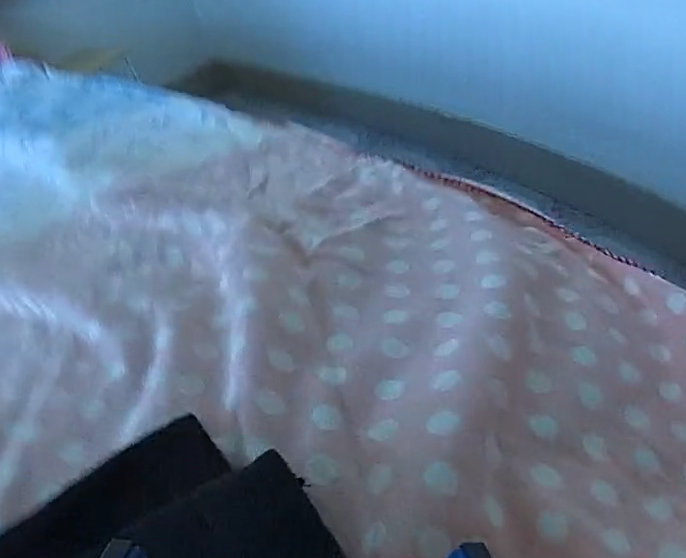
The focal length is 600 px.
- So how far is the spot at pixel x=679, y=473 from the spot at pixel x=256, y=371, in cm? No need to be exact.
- 14 cm.
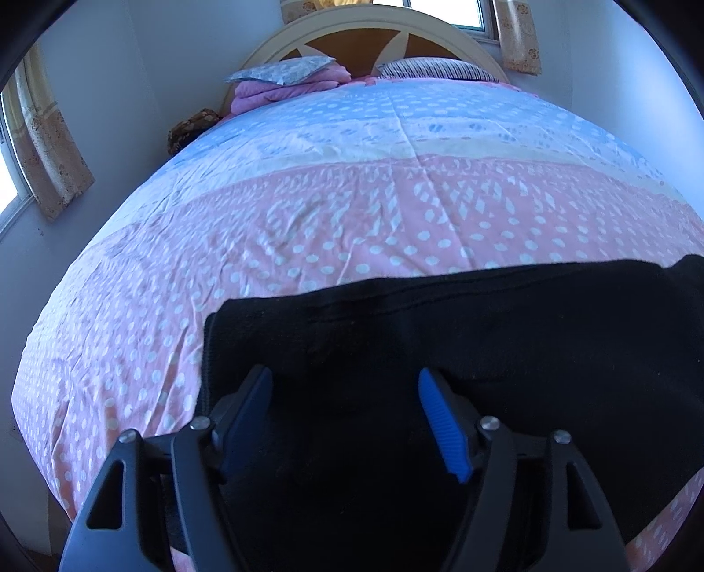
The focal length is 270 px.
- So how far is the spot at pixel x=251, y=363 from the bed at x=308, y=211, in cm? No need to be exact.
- 16 cm.
